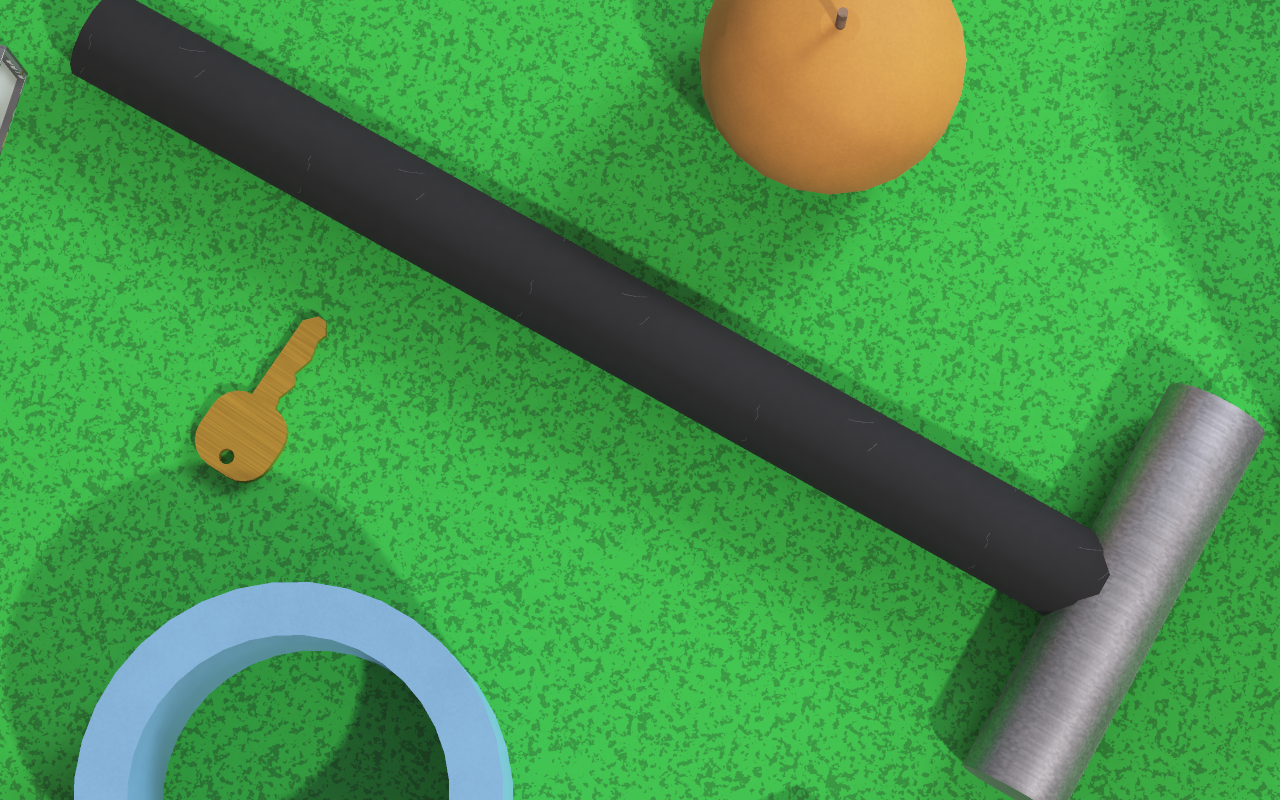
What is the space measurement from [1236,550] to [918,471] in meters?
0.089

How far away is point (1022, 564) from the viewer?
0.688 m

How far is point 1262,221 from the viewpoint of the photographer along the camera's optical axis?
0.726 meters

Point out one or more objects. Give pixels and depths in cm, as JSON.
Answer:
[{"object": "key", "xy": [257, 413], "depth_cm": 71.6}]

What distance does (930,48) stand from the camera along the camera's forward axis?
67.8 cm

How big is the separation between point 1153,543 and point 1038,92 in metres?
0.127

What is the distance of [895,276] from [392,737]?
176 millimetres

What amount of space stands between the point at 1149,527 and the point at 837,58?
139 millimetres

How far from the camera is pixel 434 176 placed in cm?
70.7

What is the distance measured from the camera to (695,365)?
27.36 inches

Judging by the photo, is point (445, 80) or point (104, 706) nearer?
point (104, 706)

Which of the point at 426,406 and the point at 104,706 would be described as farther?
the point at 426,406

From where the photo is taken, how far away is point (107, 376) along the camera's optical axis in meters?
0.721

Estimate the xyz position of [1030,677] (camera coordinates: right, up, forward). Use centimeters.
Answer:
(9.6, -6.8, 68.5)

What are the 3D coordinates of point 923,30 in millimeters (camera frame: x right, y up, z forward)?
(69, 90, 677)

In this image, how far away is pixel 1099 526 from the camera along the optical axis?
0.695 metres

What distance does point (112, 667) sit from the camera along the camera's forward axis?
2.324 feet
